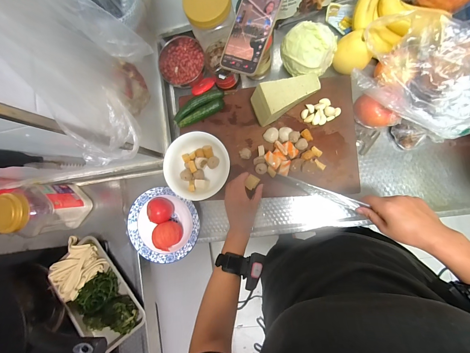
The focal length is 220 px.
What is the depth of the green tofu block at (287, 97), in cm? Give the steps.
Opposite edges: (256, 117), (316, 75)
Physical size ≈ 15.6 cm
Size in the image = √((316 - 256)² + (117 - 75)²) = 73 px
Depth = focal length × physical size / size in the image = 220 × 15.6 / 73 = 47.0 cm
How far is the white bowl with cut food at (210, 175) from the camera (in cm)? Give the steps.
Opposite edges: (196, 131), (196, 201)
Physical size ≈ 16.2 cm
Size in the image = 201 - 131 = 70 px
Depth = focal length × physical size / size in the image = 220 × 16.2 / 70 = 50.9 cm
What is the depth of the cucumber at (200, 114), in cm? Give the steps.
Opposite edges: (177, 125), (224, 102)
Physical size ≈ 12.7 cm
Size in the image = √((224 - 177)² + (125 - 102)²) = 52 px
Depth = focal length × physical size / size in the image = 220 × 12.7 / 52 = 53.7 cm
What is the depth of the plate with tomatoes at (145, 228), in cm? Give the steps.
Opposite edges: (163, 186), (163, 264)
Physical size ≈ 18.9 cm
Size in the image = 264 - 186 = 78 px
Depth = focal length × physical size / size in the image = 220 × 18.9 / 78 = 53.3 cm
